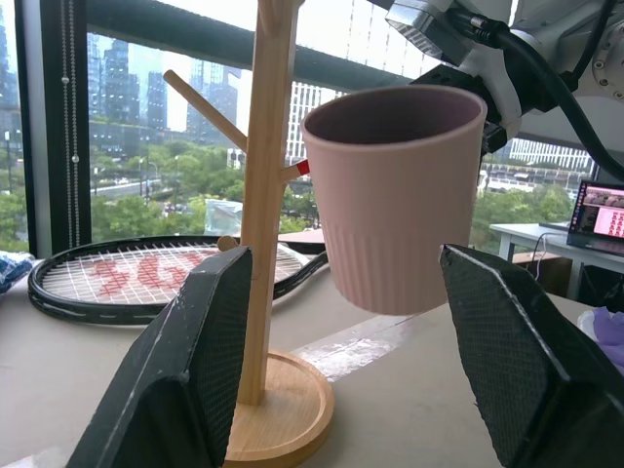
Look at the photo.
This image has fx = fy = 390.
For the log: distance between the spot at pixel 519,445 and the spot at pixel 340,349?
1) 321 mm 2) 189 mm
1) 321 mm

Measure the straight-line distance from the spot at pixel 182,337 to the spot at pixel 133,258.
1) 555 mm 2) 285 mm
1) 555 mm

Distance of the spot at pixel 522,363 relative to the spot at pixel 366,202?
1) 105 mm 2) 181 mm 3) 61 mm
1) 105 mm

